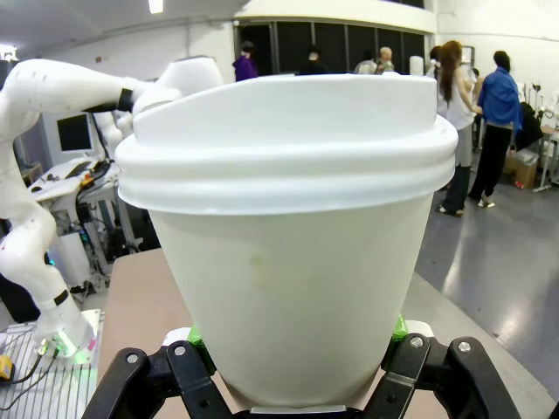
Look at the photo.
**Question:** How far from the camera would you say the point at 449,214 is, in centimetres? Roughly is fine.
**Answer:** About 293 centimetres

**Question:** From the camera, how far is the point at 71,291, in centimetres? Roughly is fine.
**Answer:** About 209 centimetres

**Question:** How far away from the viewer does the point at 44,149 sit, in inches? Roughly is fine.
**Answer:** About 192 inches

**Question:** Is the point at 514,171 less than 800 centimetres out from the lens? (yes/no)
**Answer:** Yes

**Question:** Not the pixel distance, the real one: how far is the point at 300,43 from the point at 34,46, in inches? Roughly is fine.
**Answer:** About 199 inches

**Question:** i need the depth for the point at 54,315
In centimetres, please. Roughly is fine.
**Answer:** About 68 centimetres

